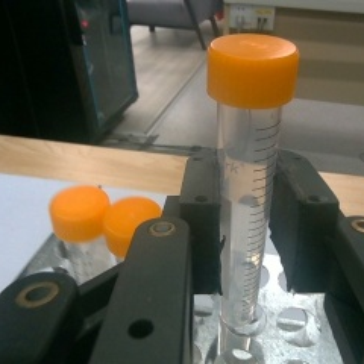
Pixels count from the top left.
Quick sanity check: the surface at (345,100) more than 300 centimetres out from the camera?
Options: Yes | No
No
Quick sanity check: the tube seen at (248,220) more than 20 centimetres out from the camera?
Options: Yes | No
No
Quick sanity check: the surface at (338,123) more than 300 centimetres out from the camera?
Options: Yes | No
No
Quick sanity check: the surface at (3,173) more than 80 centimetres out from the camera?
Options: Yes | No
No
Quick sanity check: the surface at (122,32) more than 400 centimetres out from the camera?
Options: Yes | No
No
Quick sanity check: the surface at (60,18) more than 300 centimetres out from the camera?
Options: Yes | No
No
